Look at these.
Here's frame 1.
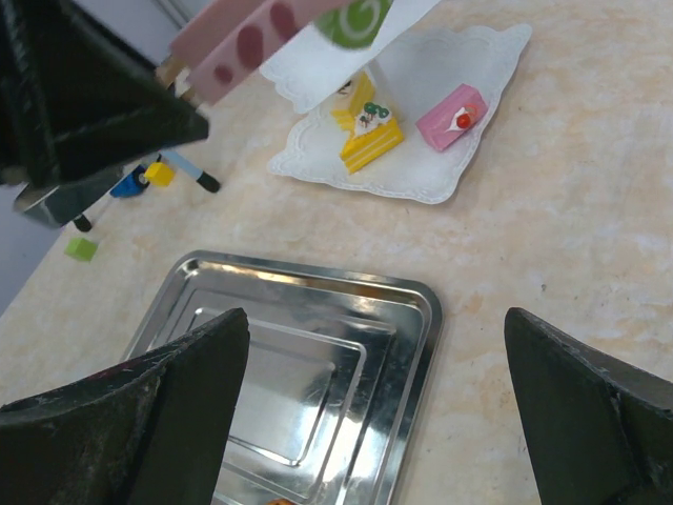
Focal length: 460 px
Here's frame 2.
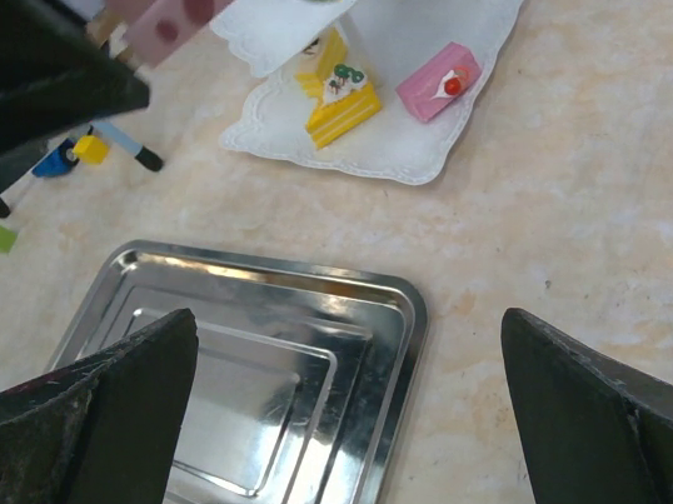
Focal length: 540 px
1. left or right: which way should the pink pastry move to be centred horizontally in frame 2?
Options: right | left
left
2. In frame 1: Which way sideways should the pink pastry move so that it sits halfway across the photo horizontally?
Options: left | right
left
